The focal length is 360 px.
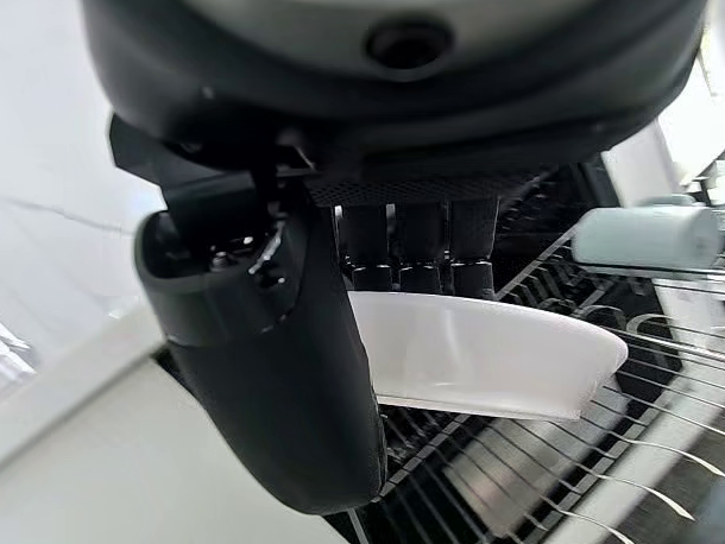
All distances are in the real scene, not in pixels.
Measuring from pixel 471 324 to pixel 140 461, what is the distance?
1.163 ft

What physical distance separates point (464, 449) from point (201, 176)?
46.2 cm

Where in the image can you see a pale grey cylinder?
(647,235)

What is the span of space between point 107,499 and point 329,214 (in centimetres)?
37.9

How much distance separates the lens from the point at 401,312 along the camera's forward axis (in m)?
0.103

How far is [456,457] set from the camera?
42.3cm

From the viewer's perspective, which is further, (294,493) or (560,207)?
(560,207)

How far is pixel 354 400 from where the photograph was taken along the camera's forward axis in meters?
0.071

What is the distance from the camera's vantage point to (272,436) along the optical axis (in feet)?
0.216

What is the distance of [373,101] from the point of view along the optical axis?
0.152 ft

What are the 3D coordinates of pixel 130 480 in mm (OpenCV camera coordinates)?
(-210, 189, 318)

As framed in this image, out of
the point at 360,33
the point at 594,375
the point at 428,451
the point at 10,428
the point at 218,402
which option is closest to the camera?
the point at 360,33

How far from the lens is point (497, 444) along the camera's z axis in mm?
440

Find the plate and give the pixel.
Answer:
[487,348]

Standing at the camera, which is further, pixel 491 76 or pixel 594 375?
pixel 594 375

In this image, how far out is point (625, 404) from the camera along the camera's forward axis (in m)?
0.491

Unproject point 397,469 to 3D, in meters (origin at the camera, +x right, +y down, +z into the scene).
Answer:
(0.041, 0.228, 0.401)

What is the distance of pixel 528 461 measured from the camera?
0.451 metres

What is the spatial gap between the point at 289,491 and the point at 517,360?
74 mm
